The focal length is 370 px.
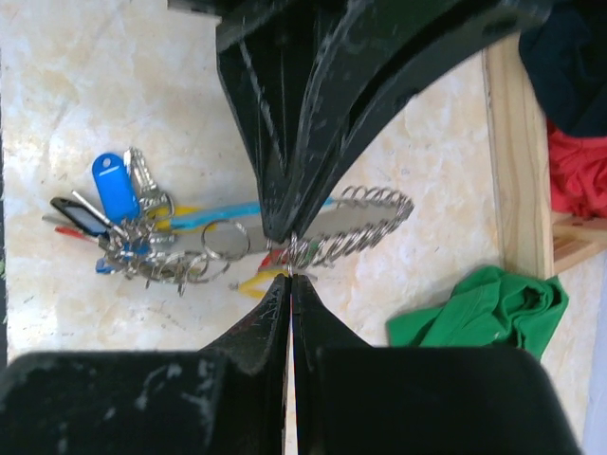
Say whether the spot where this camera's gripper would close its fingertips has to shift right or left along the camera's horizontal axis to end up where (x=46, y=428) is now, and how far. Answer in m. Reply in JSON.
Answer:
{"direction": "left", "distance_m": 0.017}

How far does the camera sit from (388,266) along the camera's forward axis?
35.9 cm

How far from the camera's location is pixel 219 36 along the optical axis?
5.37 inches

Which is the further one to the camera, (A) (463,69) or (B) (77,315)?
(A) (463,69)

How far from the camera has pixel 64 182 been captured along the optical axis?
23.5cm

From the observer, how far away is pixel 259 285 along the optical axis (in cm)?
29.9

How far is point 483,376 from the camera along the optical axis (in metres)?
0.033

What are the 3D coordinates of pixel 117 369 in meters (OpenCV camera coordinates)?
(-0.017, 0.012, 0.033)

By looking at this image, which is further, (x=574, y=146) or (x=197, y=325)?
(x=574, y=146)

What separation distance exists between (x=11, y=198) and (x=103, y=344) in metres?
0.111

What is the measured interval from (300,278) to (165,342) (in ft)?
0.601

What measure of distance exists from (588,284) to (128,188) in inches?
23.80

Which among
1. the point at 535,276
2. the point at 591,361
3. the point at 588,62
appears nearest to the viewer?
the point at 588,62

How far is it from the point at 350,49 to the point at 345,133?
36 mm

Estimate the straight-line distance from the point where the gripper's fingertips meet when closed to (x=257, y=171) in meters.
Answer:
0.049

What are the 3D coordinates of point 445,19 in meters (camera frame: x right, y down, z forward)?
(0.033, -0.049, 0.085)

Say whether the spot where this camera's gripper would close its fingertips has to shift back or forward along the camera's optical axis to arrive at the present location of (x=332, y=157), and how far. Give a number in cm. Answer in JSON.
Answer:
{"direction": "back", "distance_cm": 2.0}

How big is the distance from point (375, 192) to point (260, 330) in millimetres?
270

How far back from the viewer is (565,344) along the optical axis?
517mm

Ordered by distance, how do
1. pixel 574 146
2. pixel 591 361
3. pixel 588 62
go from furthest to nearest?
1. pixel 591 361
2. pixel 574 146
3. pixel 588 62

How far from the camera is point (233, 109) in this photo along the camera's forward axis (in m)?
0.151

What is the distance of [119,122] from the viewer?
9.65 inches

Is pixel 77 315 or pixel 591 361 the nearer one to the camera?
pixel 77 315

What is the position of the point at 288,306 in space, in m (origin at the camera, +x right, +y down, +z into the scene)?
(-0.004, 0.023, 0.111)

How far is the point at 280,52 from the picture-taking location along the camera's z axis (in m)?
0.129

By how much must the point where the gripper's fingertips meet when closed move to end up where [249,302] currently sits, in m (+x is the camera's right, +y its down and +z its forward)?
(-0.039, 0.038, 0.151)

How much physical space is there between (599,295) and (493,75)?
388 millimetres
